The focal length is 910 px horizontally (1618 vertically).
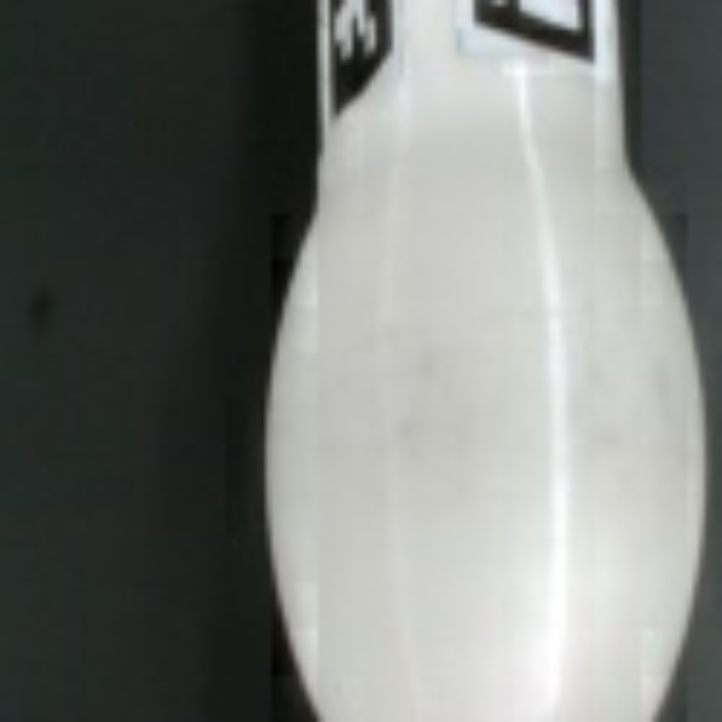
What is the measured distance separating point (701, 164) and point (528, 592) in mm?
82

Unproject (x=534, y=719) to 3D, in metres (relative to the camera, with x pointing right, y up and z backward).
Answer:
(0.019, -0.022, -0.100)

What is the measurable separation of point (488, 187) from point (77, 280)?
0.082 m

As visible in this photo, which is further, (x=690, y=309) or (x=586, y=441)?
(x=690, y=309)

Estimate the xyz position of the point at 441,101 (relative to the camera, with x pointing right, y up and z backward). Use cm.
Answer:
(1.0, 1.8, -11.1)

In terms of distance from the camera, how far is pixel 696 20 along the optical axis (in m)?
0.161

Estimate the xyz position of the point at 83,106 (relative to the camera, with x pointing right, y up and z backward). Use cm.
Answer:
(-4.7, 2.5, -16.0)

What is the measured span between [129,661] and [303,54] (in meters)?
0.066

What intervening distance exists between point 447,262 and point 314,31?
66 millimetres

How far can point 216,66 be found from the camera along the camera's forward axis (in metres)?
0.161

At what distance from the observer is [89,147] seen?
0.525 ft

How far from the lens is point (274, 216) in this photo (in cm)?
16.0

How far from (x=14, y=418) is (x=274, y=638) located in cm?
4.8

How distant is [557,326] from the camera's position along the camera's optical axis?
101 millimetres

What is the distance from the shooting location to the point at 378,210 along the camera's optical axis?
0.110 metres

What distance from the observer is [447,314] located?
0.102 m

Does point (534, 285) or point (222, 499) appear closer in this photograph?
point (534, 285)

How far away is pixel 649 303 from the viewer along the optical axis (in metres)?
0.106

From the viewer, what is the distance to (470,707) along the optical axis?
0.100m

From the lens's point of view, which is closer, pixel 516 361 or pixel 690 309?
pixel 516 361
